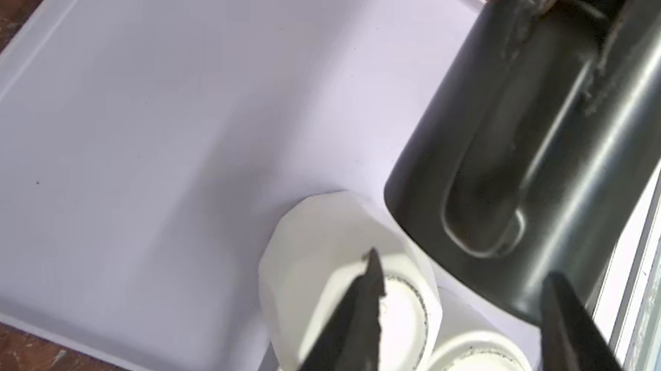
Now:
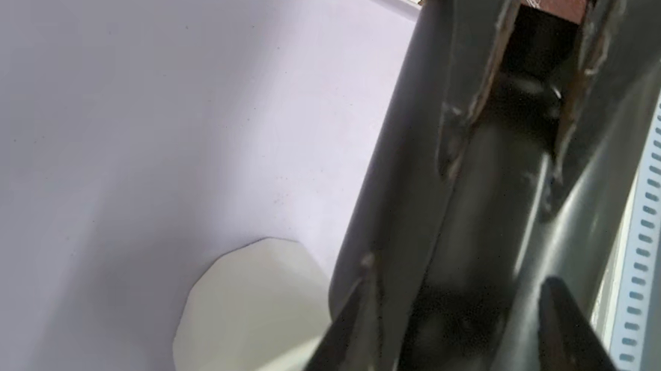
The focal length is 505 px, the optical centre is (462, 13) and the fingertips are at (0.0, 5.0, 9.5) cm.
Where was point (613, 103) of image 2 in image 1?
[658, 15]
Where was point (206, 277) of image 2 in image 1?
[293, 211]
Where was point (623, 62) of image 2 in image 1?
out of view
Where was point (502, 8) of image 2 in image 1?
out of view
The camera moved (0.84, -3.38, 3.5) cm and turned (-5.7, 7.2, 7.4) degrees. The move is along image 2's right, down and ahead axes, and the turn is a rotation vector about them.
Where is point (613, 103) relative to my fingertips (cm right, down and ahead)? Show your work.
In image 1: (658, 15)
Lens distortion: small
Without the rotation = (658, 15) rotated by (5.7, -7.2, -7.4) degrees = (585, -55)
Shift in y = -55 - 103 = -158 px
Pixels from centre = -55 - 13 = -68 px
Depth = (focal length * move down - pixels from centre * move ahead) / shift = (505 * (-3.38) - (-68) * 3.5) / (-158) = (-1706.9 - (-238)) / (-158) = -1468.9 / (-158) = 9.3 cm
Right of the camera = (x - centre x) * depth / focal length = (613 - 462) * 9.3 / 505 = 2.8 cm
Down from the camera = (y - centre y) * depth / focal length = (103 - 13) * 9.3 / 505 = 1.7 cm
Offset = (right, down, depth) - fingertips = (2.8, 1.7, 9.3) - (0.0, 5.0, 9.5) = (2.8, -3.3, -0.2) cm
Between the fingers? no
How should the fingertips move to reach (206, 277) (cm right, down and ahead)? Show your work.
In image 1: (293, 211)
Lens distortion: small
Without the rotation = (293, 211) rotated by (5.7, -7.2, -7.4) degrees = (251, 187)
Shift in y = 187 - 277 = -90 px
Pixels from centre = 187 - 13 = 174 px
Depth = (focal length * move down - pixels from centre * move ahead) / shift = (505 * (-3.38) - 174 * 3.5) / (-90) = (-1706.9 - 609) / (-90) = -2315.9 / (-90) = 25.7 cm
Right of the camera: about -13.0 cm
Down from the camera: about 12.6 cm
Offset = (right, down, depth) - fingertips = (-13.0, 12.6, 25.7) - (0.0, 5.0, 9.5) = (-13.0, 7.6, 16.2) cm
Between the fingers? no
